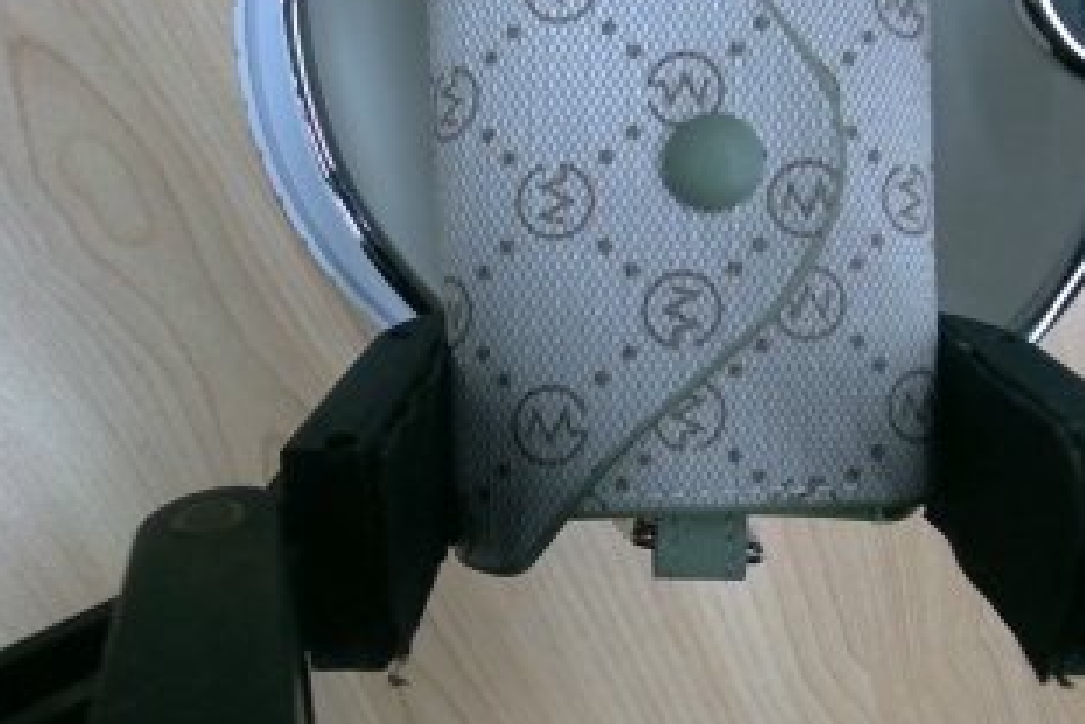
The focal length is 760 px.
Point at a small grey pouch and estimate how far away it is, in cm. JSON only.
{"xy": [680, 194], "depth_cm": 8.1}
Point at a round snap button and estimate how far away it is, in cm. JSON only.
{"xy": [712, 162], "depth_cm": 8.0}
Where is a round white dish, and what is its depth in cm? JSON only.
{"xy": [330, 159], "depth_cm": 11.0}
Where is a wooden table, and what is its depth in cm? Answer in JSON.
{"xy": [57, 246], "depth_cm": 16.2}
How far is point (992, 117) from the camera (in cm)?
12.0
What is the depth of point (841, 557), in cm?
25.1
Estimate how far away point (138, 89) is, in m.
0.16
